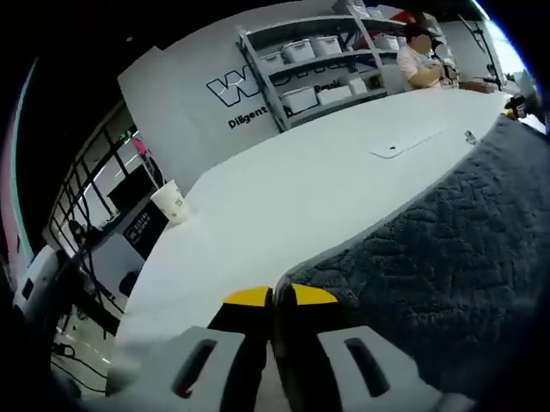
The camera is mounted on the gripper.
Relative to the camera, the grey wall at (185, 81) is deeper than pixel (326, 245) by 159.2 cm.
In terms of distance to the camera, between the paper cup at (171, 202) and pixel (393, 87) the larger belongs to pixel (393, 87).
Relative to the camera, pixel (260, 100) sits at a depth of 210.6 cm.
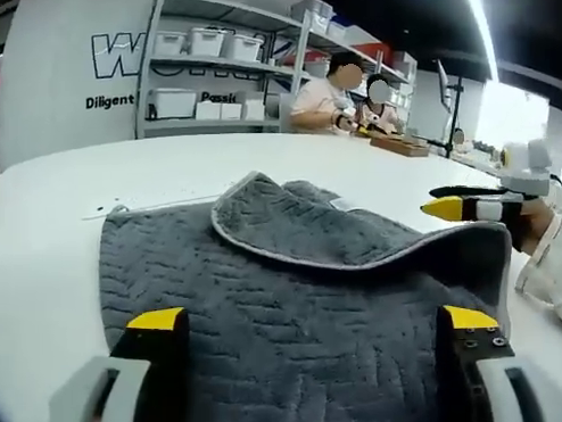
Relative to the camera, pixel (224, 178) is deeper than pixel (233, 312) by 28.4 cm.
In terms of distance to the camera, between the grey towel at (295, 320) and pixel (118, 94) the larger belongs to pixel (118, 94).
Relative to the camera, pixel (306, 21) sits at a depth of 194.8 cm.
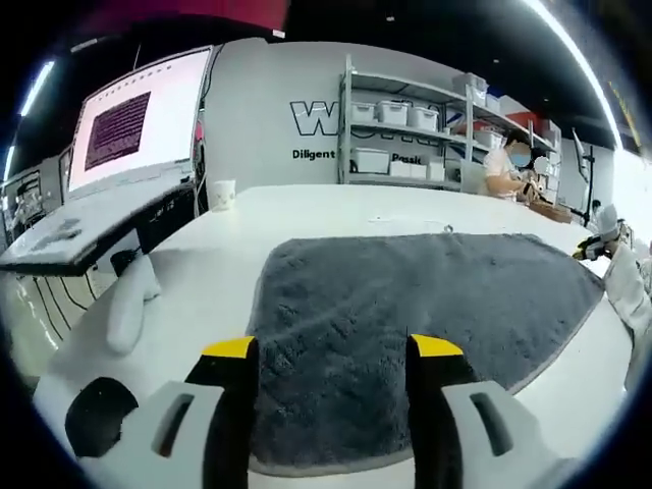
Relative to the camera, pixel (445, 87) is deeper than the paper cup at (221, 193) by 111.8 cm.
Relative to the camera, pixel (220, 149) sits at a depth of 203.2 cm.
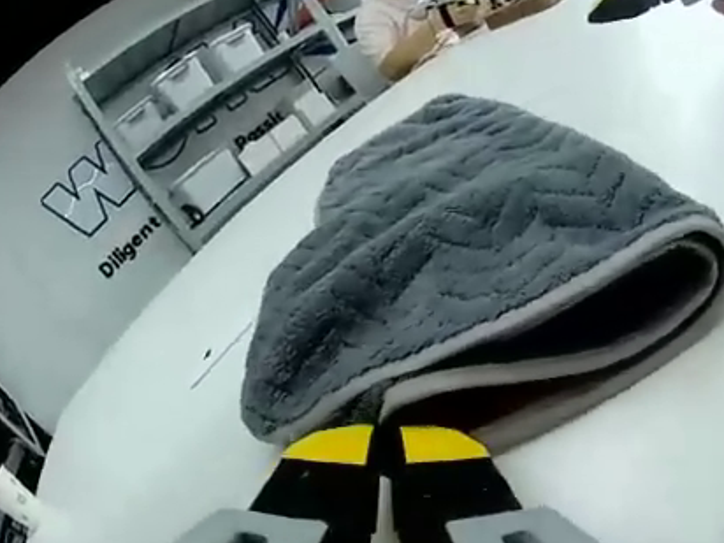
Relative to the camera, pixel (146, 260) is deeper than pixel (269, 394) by 204.7 cm.
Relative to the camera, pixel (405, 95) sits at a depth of 78.2 cm.
